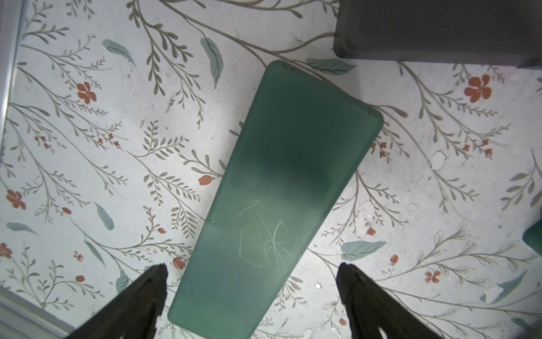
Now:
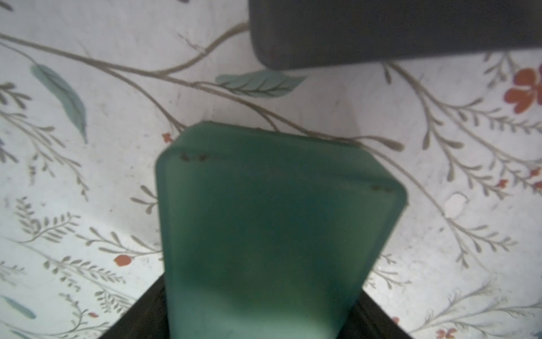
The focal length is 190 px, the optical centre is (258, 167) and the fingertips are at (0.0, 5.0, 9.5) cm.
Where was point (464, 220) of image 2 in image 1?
[444, 172]
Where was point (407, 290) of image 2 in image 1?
[405, 229]
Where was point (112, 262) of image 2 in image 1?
[197, 181]
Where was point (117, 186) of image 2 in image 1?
[223, 120]
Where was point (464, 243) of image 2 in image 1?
[444, 191]
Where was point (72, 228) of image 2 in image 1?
[179, 148]
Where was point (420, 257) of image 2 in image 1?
[415, 199]
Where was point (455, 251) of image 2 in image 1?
[439, 197]
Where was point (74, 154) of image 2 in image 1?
[204, 94]
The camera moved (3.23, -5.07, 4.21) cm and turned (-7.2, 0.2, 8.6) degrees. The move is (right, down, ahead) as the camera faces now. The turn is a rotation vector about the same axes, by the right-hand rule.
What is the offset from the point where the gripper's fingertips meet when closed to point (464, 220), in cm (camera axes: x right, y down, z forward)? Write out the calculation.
Same point in image 1: (444, 172)
Lens distortion: small
With the camera's turn undone = (444, 172) rotated by (7.2, -0.2, -8.6) degrees = (442, 120)
Shift in y = 120 - 220 = -100 px
Pixels from centre = 120 - 167 = -47 px
Depth = (focal length * move down - pixels from centre * move ahead) / shift = (190 * (-5.07) - (-47) * 4.21) / (-100) = (-963.3 - (-197.87)) / (-100) = -765.43 / (-100) = 7.7 cm
Right of the camera ≈ 8.5 cm
Down from the camera ≈ 2.0 cm
Offset = (right, down, depth) - fingertips = (8.5, 2.0, 7.7) - (0.0, 5.0, 9.5) = (8.5, -3.0, -1.8) cm
Would closing now pinch that exact spot? no
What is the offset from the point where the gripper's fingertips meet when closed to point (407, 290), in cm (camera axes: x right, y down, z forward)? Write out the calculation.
Same point in image 1: (405, 229)
Lens distortion: small
With the camera's turn undone = (405, 229) rotated by (7.2, -0.2, -8.6) degrees = (406, 182)
Shift in y = 182 - 290 = -108 px
Pixels from centre = 182 - 167 = 15 px
Depth = (focal length * move down - pixels from centre * move ahead) / shift = (190 * (-5.07) - 15 * 4.21) / (-108) = (-963.3 - 63.15) / (-108) = -1026.45 / (-108) = 9.5 cm
Right of the camera ≈ 7.6 cm
Down from the camera ≈ 5.8 cm
Offset = (right, down, depth) - fingertips = (7.6, 5.8, 9.5) - (0.0, 5.0, 9.5) = (7.6, 0.8, 0.0) cm
Would closing now pinch that exact spot? no
